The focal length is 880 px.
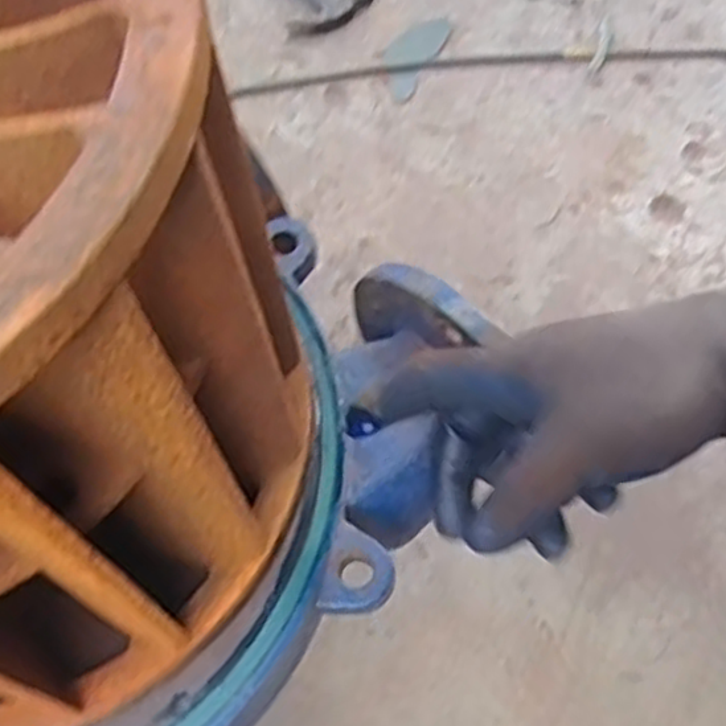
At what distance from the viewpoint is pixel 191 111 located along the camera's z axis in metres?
0.267

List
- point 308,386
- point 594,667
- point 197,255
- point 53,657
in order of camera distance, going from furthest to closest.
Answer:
point 594,667 > point 308,386 > point 53,657 > point 197,255

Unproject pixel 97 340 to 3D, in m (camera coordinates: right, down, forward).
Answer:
(-0.080, -0.007, 0.267)

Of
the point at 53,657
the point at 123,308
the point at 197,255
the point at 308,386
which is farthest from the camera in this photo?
the point at 308,386

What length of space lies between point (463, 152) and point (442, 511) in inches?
30.30

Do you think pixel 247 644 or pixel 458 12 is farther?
pixel 458 12

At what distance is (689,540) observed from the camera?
2.779 feet

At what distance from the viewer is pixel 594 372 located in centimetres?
33.9

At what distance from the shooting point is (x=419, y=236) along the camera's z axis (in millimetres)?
1050

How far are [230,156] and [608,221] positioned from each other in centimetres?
76.2

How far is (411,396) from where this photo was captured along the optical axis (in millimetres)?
406

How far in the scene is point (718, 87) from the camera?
3.608 feet

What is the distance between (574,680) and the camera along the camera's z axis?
80.3cm

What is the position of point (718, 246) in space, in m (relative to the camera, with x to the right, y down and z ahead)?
(0.413, -0.135, 1.007)

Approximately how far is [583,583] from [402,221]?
1.557 feet

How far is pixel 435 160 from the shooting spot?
3.619ft

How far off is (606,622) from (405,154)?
61.1cm

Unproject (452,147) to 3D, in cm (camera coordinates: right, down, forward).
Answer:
(11.5, -27.4, 111.0)

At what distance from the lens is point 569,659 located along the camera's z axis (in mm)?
812

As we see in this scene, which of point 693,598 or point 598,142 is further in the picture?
point 598,142

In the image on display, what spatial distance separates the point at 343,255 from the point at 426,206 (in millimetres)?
120

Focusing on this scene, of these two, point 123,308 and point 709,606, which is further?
point 709,606

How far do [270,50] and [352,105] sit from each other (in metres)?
0.162
